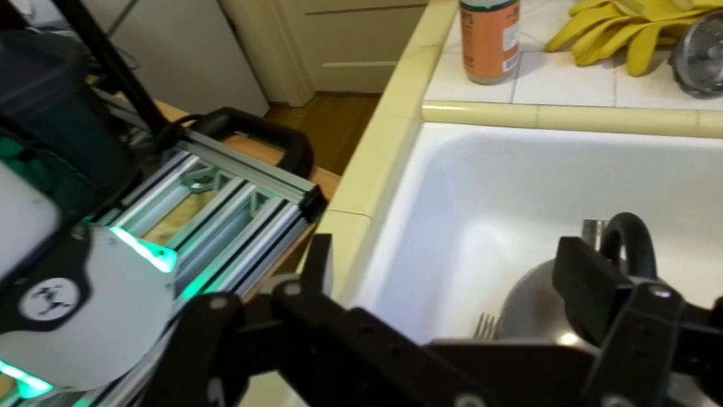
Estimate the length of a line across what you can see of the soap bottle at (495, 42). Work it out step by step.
Real size ≈ 6.4 cm
Opposite edges: (462, 42), (518, 42)
Apparent size = 518 - 462 = 56 px
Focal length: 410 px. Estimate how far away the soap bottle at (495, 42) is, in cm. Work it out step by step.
Depth = focal length × real size / apparent size = 410 × 6.4 / 56 = 46.9 cm
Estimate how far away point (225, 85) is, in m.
1.881
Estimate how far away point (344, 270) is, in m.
0.379
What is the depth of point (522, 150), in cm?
49.4
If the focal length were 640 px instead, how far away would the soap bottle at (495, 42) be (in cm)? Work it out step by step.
Depth = focal length × real size / apparent size = 640 × 6.4 / 56 = 73.1 cm
